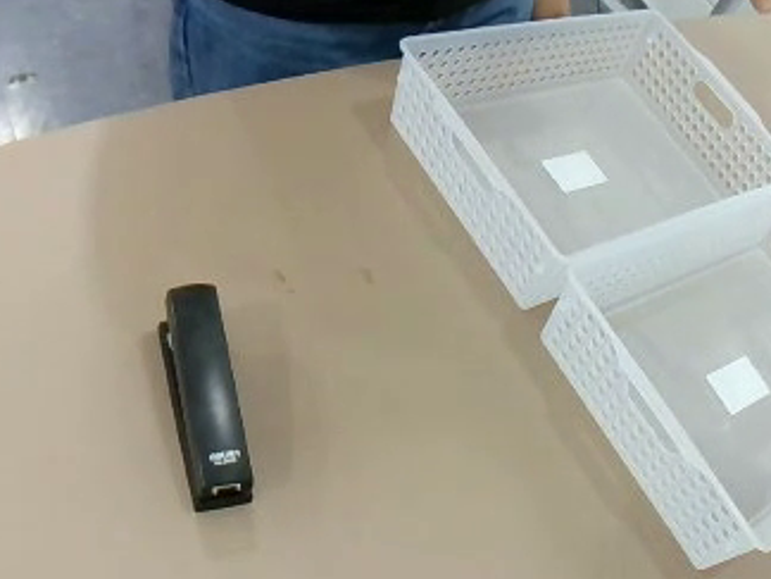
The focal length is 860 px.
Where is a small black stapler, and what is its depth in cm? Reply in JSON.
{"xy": [196, 353], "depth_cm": 42.6}
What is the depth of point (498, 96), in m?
0.693
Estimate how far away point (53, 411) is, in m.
0.429
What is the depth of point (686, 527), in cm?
52.9
